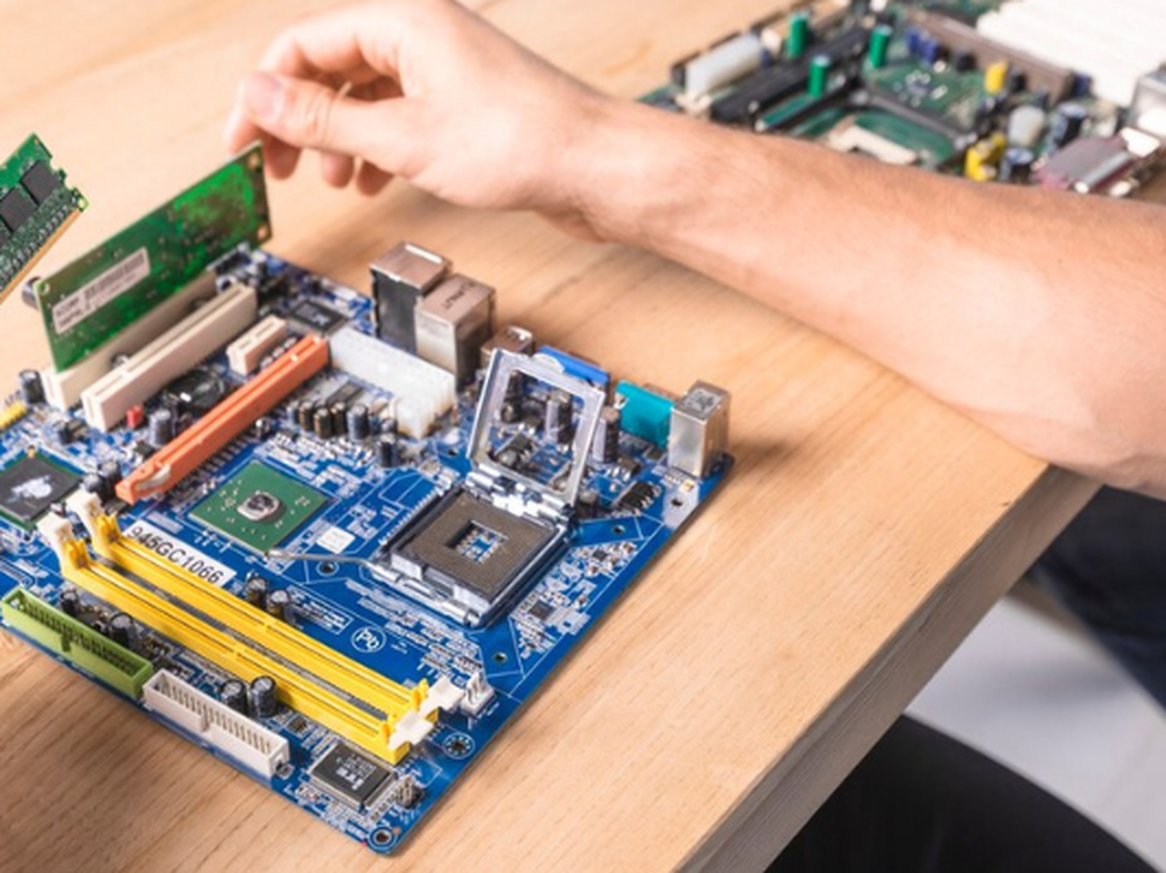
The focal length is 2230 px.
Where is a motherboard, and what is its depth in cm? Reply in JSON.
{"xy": [302, 504], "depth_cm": 73.0}
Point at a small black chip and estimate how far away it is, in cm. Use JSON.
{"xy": [27, 489], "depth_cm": 72.7}
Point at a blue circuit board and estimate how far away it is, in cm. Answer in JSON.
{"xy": [327, 561], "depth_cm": 71.3}
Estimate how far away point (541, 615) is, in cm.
70.1
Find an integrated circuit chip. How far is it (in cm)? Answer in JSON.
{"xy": [259, 506], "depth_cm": 72.8}
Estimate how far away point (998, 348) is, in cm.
77.1
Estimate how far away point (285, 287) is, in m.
0.82
